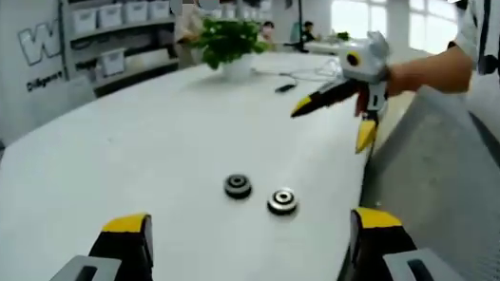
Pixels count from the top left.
Query: Point to any wheels, then give the depth in centimeters.
Result: 237,186, 29 centimetres
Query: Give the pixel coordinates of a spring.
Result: not in this picture
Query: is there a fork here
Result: nope
